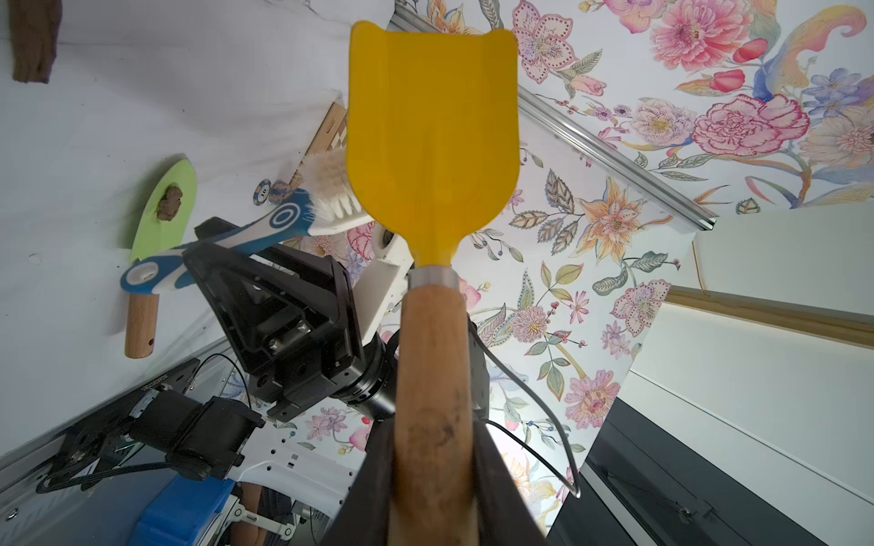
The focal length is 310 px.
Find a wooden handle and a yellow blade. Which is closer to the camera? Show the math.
Wooden handle: pixel (435, 514), depth ≈ 6.7 cm
Yellow blade: pixel (432, 149), depth ≈ 10.7 cm
Comparison: 6.7 < 10.7
Closer to the camera: wooden handle
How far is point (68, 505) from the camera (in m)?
0.371
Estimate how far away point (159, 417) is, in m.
0.389
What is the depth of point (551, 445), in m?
0.842
